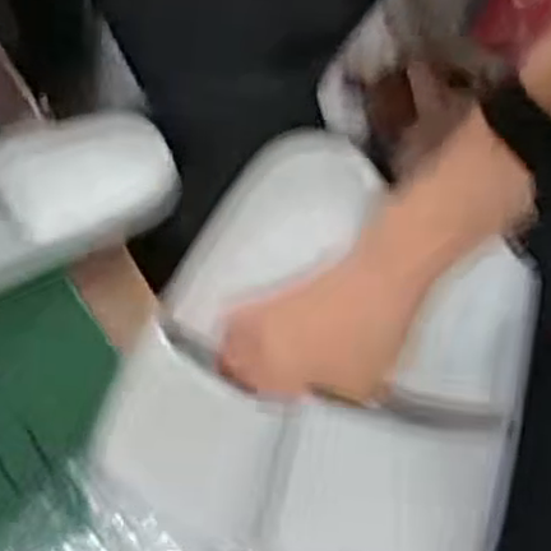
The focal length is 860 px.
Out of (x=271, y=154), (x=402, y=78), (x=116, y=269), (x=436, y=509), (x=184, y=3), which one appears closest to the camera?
(x=436, y=509)

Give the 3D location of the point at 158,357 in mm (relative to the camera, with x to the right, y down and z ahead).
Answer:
(-65, 46, 473)

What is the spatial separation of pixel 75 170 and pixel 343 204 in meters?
0.246

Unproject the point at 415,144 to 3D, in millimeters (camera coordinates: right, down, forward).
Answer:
(138, -128, 882)

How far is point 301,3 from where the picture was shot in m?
1.428

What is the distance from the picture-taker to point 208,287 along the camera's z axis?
0.515 m

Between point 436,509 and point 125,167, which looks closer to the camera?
point 436,509

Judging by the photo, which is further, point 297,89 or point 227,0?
point 227,0

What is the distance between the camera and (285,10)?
4.703 feet

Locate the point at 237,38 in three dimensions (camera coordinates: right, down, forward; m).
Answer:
(-0.063, -0.382, 1.442)

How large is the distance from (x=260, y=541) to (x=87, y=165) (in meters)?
0.341

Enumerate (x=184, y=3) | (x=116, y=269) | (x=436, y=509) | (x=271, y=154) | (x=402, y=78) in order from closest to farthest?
1. (x=436, y=509)
2. (x=271, y=154)
3. (x=116, y=269)
4. (x=402, y=78)
5. (x=184, y=3)

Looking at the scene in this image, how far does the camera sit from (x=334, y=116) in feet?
3.213

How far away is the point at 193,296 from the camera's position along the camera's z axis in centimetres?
51.5

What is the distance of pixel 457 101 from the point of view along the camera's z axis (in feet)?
2.939

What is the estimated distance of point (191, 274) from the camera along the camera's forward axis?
51.7 cm

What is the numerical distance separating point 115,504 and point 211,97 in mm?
610

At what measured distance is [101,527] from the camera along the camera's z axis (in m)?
0.465

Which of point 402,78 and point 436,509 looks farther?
point 402,78

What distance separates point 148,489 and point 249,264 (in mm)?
147

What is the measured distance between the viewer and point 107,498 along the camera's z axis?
465mm

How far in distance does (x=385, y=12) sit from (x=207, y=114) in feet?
0.719

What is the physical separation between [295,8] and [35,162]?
87.4 cm
